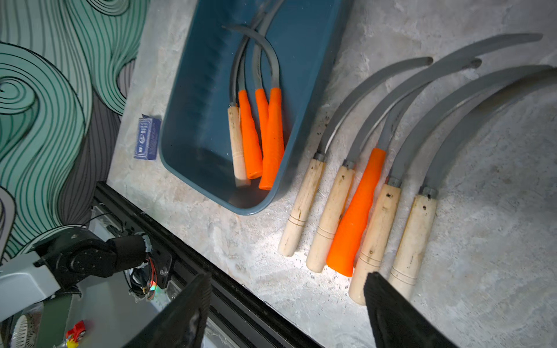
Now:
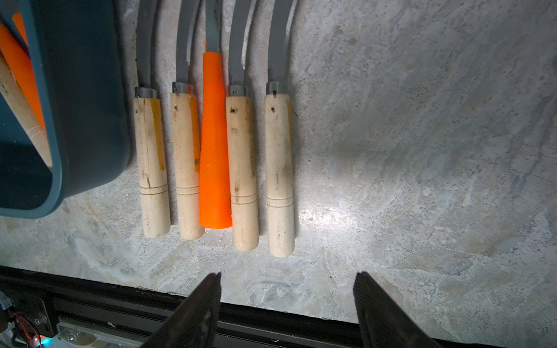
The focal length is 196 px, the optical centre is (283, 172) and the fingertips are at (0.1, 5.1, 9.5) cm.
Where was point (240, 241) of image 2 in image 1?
[358, 293]
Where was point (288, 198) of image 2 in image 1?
[415, 279]
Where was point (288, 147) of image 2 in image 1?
[427, 238]
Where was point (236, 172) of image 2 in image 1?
[375, 239]
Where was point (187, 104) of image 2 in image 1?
[350, 177]
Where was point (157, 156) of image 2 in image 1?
[311, 200]
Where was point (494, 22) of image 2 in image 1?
out of view
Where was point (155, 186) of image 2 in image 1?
[302, 220]
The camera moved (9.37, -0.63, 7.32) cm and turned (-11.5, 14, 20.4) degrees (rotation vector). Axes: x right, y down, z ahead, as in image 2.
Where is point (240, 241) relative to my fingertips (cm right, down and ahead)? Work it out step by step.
Match in image 1: (358, 293)
Lens distortion: small
With the camera's turn undone = (358, 293) rotated by (11.5, -14, -20.4) degrees = (329, 218)
Shift in x = 329 − 240 = 89 px
Pixels from centre = 329 − 283 = 46 px
Depth = (focal length × move right − pixels from centre × move ahead) ÷ shift = (196 × 9.37 − 46 × 7.32) ÷ 89 = (1836.52 − 336.72) ÷ 89 = 1499.8 ÷ 89 = 16.9 cm
Right of the camera ≈ -3.7 cm
Down from the camera ≈ 5.6 cm
Offset = (right, down, depth) − fingertips = (-3.7, 5.6, 16.9) − (0.1, 5.1, 9.5) = (-3.8, 0.5, 7.4) cm
Between the fingers? no
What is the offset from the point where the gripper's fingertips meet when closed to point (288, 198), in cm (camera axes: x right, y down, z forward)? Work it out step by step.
Match in image 1: (415, 279)
Lens distortion: small
With the camera's turn undone = (415, 279) rotated by (11.5, -14, -20.4) degrees = (366, 189)
Shift in x = 366 − 288 = 78 px
Pixels from centre = 366 − 283 = 83 px
Depth = (focal length × move right − pixels from centre × move ahead) ÷ shift = (196 × 9.37 − 83 × 7.32) ÷ 78 = (1836.52 − 607.56) ÷ 78 = 1228.96 ÷ 78 = 15.8 cm
Right of the camera = (x − centre x) × depth ÷ focal length = (288 − 283) × 15.8 ÷ 196 = 0.4 cm
Down from the camera = (y − centre y) × depth ÷ focal length = (198 − 172) × 15.8 ÷ 196 = 2.1 cm
Offset = (right, down, depth) − fingertips = (0.4, 2.1, 15.8) − (0.1, 5.1, 9.5) = (0.3, -3.0, 6.3) cm
Between the fingers? no
